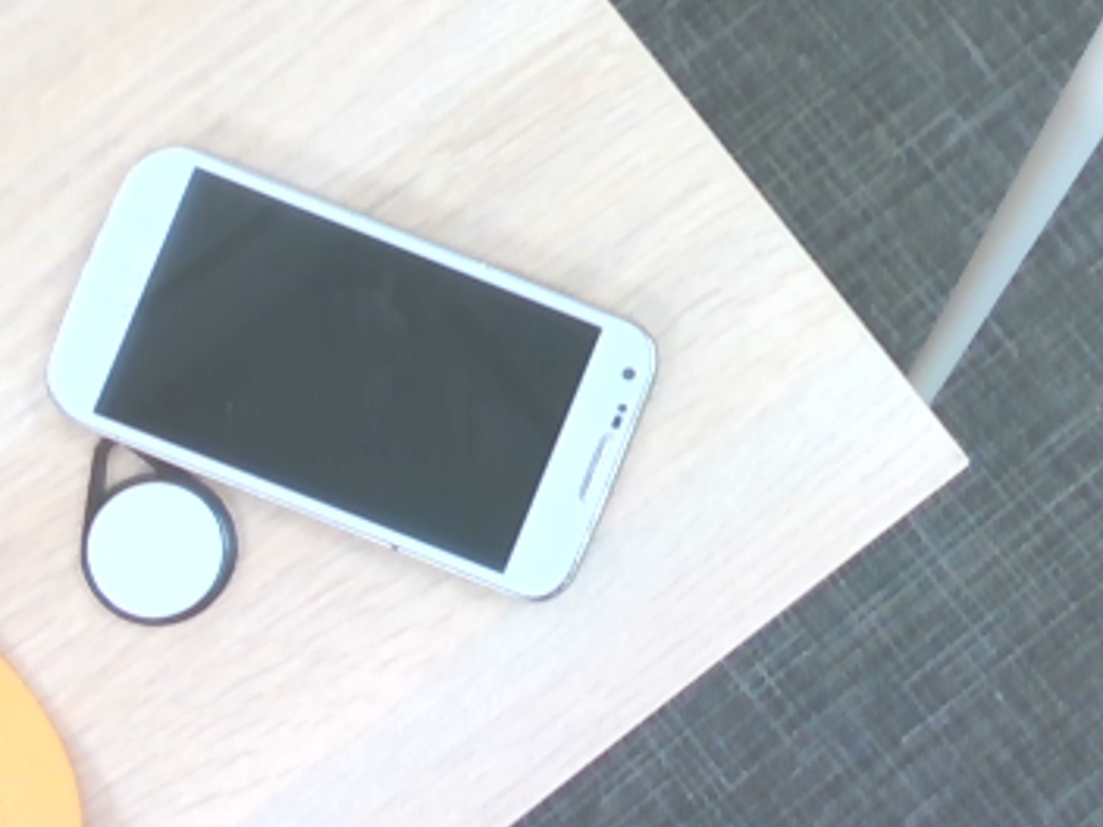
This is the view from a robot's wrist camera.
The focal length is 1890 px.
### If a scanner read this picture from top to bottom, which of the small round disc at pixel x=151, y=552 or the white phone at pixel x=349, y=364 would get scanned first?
the white phone

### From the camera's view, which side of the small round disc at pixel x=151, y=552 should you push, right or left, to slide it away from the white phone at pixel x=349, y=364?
right

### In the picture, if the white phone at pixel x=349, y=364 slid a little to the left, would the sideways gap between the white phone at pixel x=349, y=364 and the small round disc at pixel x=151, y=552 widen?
no

